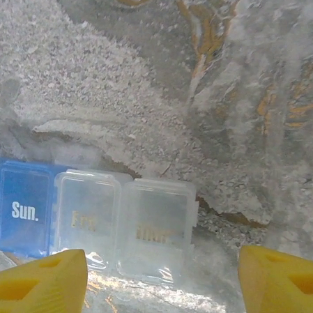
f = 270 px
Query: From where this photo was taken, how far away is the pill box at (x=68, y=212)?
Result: about 11.4 cm
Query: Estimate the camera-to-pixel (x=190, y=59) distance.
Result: about 12.1 cm
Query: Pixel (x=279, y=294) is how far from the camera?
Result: about 6.4 cm
